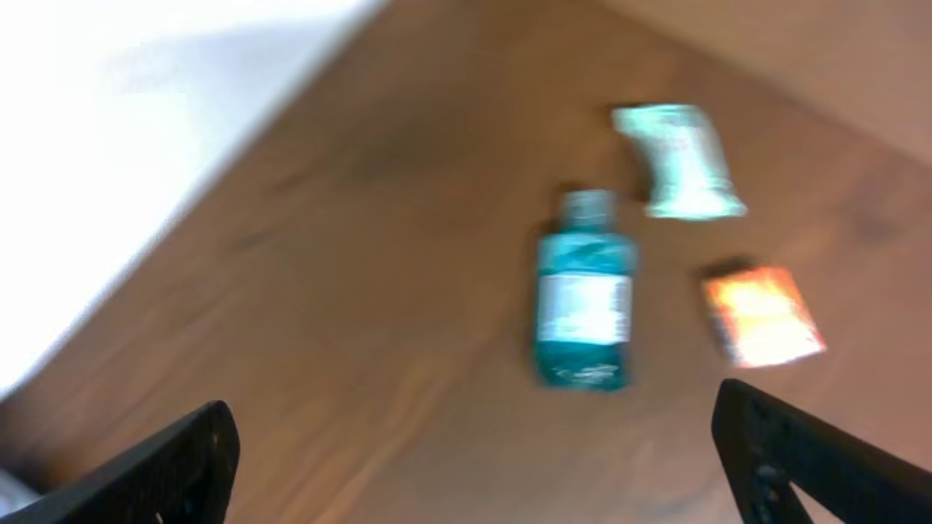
Considering only the image's vertical axis, the way the green wipes packet at pixel (667, 128) lies from the white barcode label at pixel (584, 297) is up.
Direction to move the gripper sideways, toward the green wipes packet at pixel (667, 128): right.
The answer for where the green wipes packet at pixel (667, 128) is vertically in the image relative to the teal mouthwash bottle at pixel (587, 256) is up.
The correct sideways move for the gripper to avoid the teal mouthwash bottle at pixel (587, 256) is to the left.
